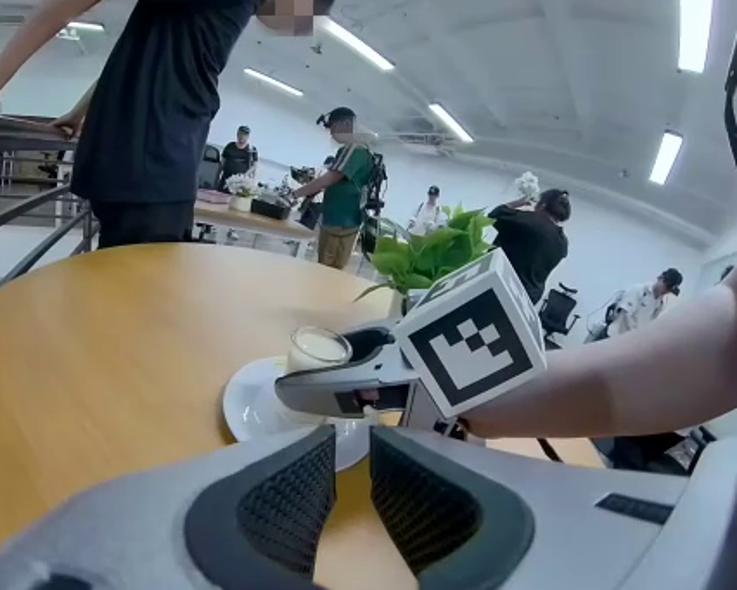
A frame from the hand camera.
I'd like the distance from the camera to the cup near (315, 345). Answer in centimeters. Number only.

22.3

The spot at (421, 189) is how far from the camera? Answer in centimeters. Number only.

569.3

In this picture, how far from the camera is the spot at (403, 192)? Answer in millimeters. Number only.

5924

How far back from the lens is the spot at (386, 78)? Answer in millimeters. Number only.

3887

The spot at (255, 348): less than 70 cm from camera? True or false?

True.

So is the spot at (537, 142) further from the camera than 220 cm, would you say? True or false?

True.

